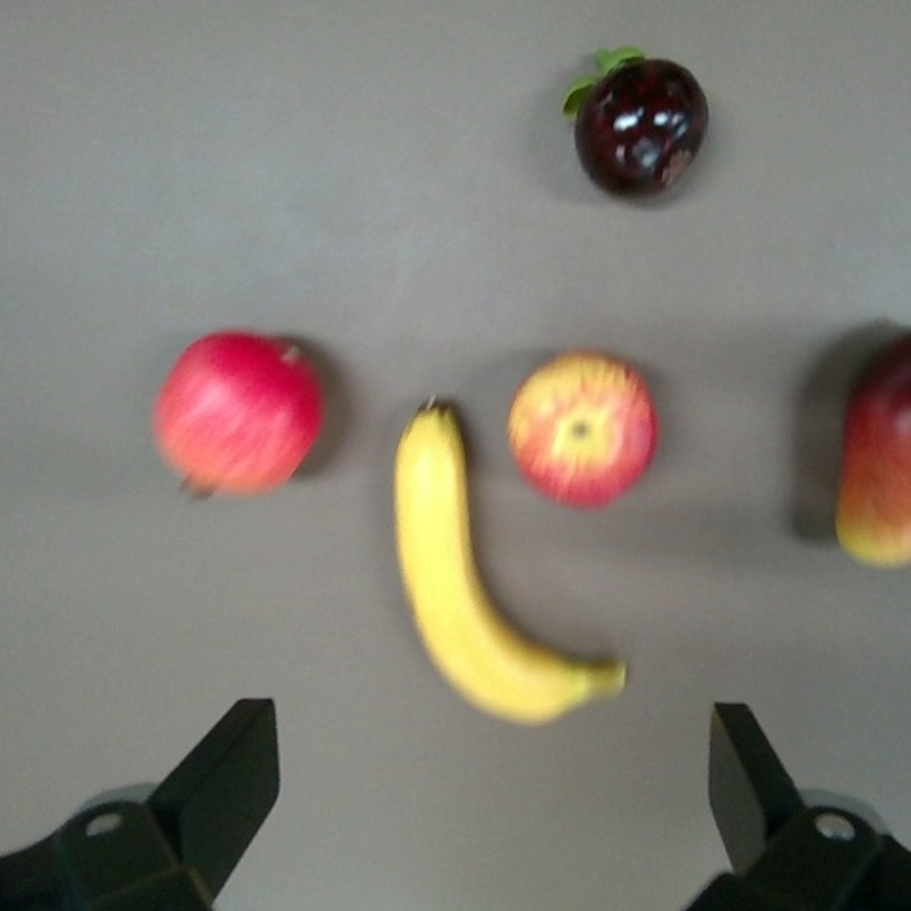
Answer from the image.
how much to nudge the hand left or right for the apple at (581,418)
A) left 1 inch B) right 1 inch
B
How far vertically does the apple at (581,418) sit from the gripper's forward line, in the gripper's own frame?
A) up 3 inches B) down 3 inches
A
if the hand moves 3 inches straight ahead, does it still fall short of the apple at (581,418)
A) Yes B) No
A
Along the approach direction, how far must the gripper still advance to reach the banana at (509,674)?
A) 13 inches B) 9 inches
B
